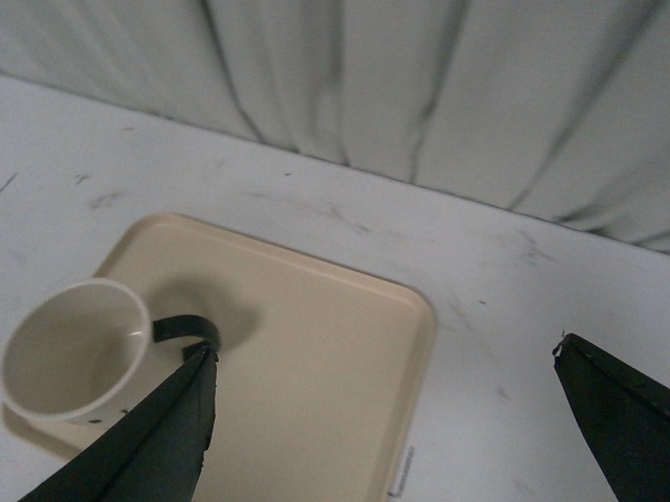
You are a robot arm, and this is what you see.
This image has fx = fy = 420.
camera range to point [146, 342] (cm) = 26.7
point [76, 118] camera range (cm) = 51.6
depth reading for point [479, 348] (cm) = 34.7
point [309, 112] depth value (cm) = 37.3
